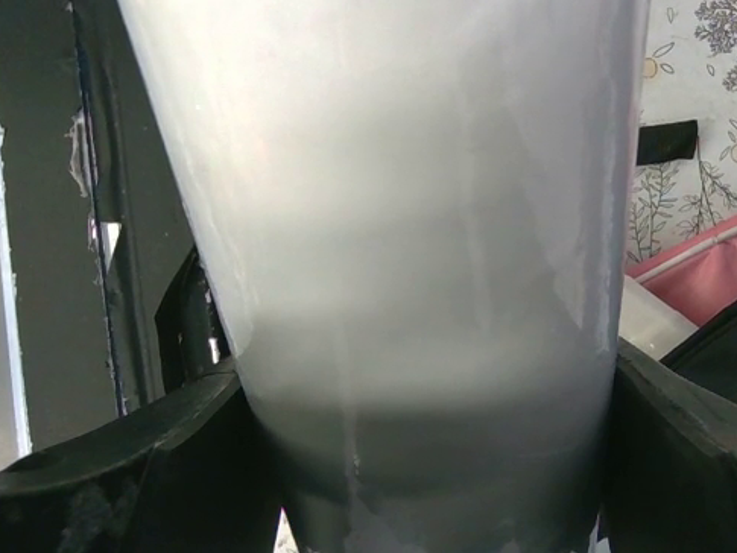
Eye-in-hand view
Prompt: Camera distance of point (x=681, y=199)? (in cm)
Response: 28.5 cm

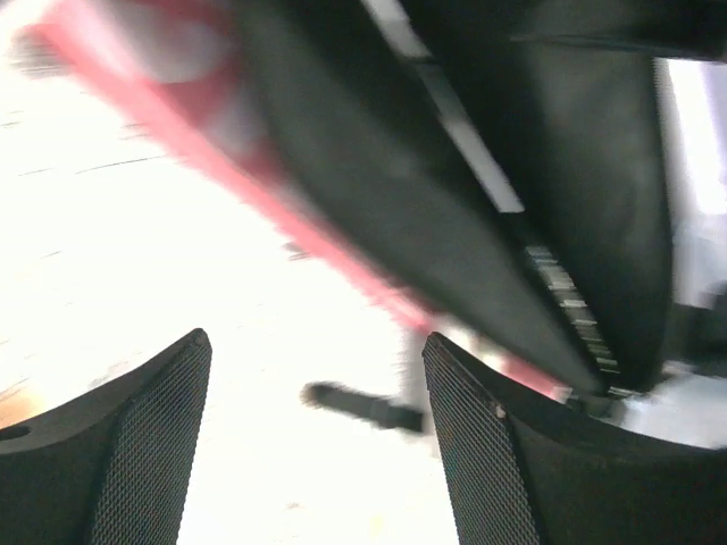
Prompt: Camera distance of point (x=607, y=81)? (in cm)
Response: 26.2 cm

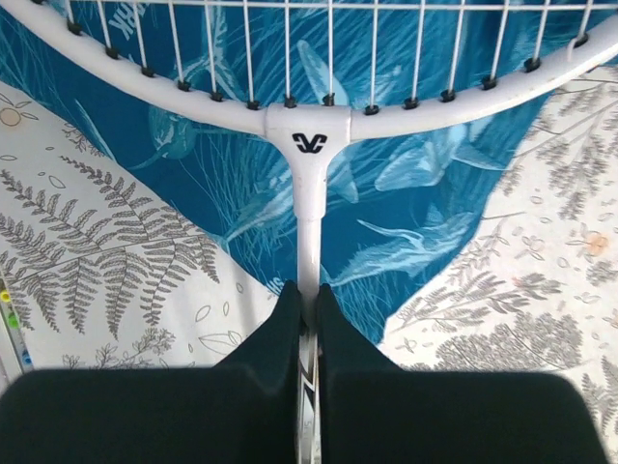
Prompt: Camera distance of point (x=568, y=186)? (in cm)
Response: 23.6 cm

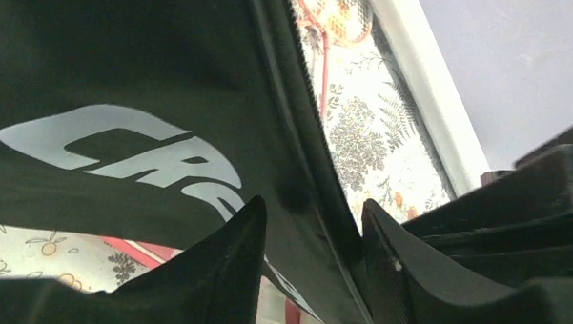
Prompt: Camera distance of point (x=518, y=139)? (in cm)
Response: 70.5 cm

